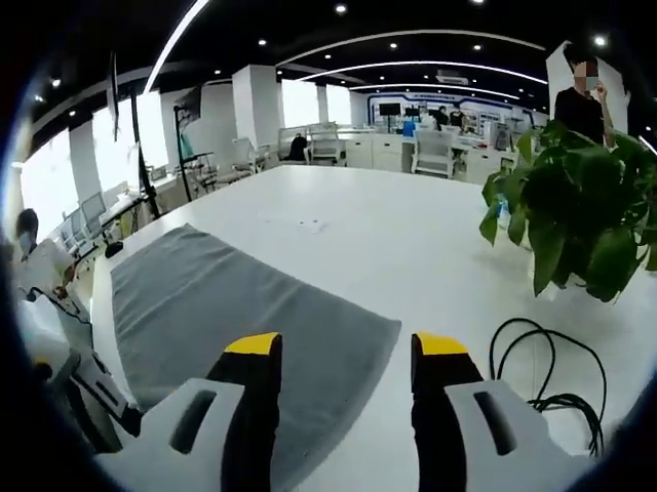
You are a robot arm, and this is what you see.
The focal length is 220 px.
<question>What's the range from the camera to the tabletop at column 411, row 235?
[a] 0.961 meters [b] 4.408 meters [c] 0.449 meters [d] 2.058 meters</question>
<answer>c</answer>
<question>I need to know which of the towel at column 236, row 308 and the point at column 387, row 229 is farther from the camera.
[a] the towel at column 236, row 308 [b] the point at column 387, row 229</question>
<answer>b</answer>
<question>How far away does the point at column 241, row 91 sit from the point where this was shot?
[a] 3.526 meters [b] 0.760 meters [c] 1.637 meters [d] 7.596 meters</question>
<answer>a</answer>
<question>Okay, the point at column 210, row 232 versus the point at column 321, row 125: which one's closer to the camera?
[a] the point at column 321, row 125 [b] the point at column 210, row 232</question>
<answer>b</answer>
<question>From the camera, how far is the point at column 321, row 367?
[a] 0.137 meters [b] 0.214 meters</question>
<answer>b</answer>
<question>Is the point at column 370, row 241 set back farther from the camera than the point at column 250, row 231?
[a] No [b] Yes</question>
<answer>a</answer>
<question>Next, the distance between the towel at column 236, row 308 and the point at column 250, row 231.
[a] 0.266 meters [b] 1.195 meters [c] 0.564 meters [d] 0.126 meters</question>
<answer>a</answer>
